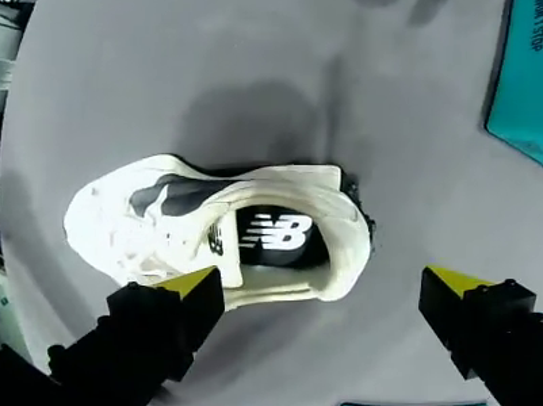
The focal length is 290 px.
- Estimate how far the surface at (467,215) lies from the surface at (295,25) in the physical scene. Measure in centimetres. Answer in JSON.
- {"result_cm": 25.2}
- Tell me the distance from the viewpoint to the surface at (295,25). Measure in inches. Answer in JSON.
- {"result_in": 8.6}
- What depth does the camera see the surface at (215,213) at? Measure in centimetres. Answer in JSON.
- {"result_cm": 17.9}
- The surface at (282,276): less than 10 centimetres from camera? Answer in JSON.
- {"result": false}
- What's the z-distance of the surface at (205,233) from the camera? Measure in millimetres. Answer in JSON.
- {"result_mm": 186}
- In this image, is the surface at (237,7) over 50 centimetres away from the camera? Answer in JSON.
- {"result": false}
